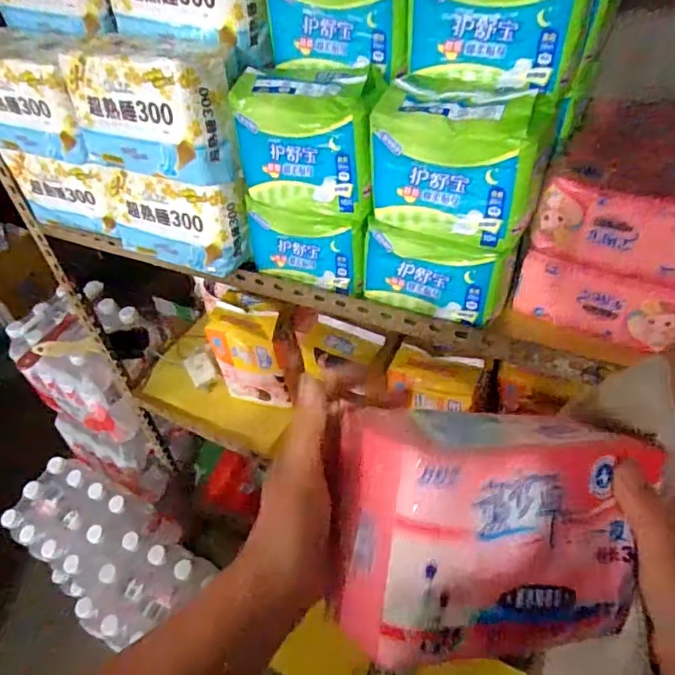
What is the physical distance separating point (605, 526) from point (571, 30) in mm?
344

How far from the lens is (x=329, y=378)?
0.776 metres

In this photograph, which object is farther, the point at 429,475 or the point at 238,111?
the point at 238,111

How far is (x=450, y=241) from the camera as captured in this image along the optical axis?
45.5 cm

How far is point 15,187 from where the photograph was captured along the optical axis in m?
0.690

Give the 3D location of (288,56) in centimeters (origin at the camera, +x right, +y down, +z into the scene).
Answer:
(-4.6, -26.6, 50.4)

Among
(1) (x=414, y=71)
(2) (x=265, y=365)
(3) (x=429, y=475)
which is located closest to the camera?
(3) (x=429, y=475)

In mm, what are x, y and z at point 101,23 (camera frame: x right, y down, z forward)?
(-249, -332, 564)

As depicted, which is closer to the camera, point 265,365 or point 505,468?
point 505,468

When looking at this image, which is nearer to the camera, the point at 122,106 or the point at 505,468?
the point at 505,468

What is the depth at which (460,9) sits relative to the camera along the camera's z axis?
0.411 m

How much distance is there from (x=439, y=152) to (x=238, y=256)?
25.7 centimetres

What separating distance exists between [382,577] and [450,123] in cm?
31.4

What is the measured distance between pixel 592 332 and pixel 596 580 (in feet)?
0.888

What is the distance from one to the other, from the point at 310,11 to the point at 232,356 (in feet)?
1.769

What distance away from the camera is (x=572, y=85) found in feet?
1.592

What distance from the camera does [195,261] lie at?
58.1cm

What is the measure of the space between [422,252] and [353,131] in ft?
0.385

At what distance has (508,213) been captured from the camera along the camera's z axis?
417mm

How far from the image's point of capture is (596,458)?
0.280m

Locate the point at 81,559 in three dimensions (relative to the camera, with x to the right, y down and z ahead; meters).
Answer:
(-0.457, 0.397, 0.953)

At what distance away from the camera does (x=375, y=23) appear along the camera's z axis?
450 millimetres

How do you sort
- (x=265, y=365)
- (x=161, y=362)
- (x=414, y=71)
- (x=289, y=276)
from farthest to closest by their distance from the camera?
(x=161, y=362) > (x=265, y=365) > (x=289, y=276) > (x=414, y=71)
